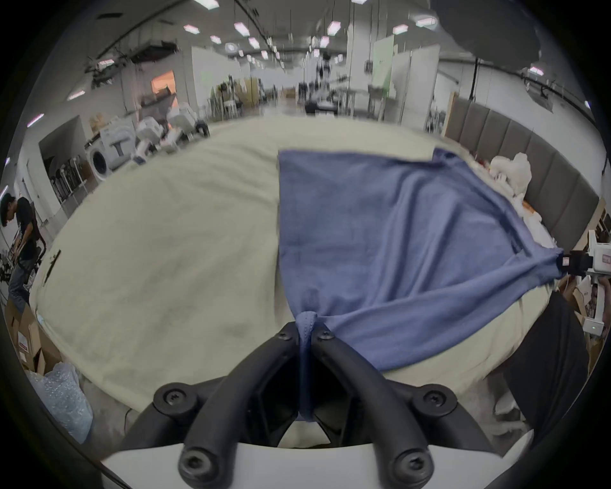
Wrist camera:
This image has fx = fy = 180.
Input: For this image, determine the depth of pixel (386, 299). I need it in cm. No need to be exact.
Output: 15 cm
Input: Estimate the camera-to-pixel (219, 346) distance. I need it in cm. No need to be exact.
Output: 12 cm
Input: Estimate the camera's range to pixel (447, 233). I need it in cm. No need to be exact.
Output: 21 cm
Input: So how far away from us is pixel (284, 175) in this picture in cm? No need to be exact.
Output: 30 cm
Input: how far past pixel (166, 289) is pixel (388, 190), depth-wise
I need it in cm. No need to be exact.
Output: 13 cm
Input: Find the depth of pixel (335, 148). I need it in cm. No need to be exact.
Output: 42 cm
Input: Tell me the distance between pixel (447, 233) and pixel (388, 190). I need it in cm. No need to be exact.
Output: 12 cm
